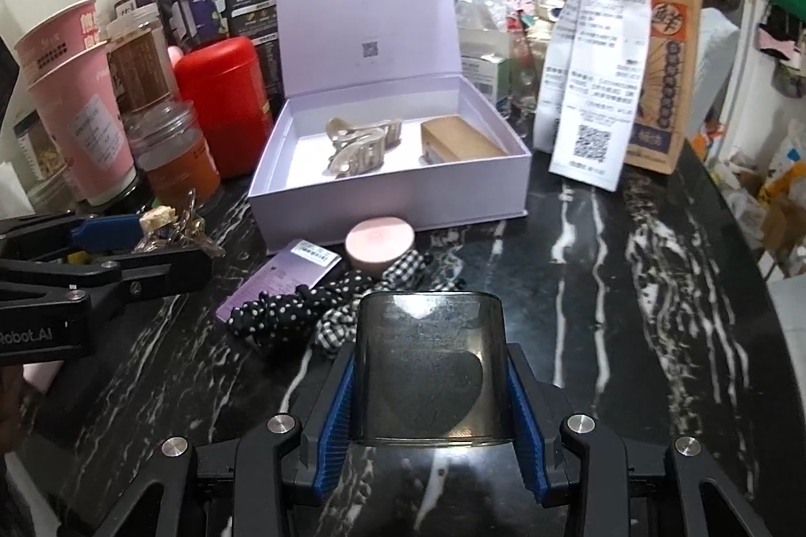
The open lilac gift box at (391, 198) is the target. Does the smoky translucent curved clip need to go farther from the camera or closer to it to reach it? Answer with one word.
Farther.
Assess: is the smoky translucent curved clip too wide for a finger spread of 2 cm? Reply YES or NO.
YES.
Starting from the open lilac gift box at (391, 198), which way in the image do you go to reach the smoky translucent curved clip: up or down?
Down.
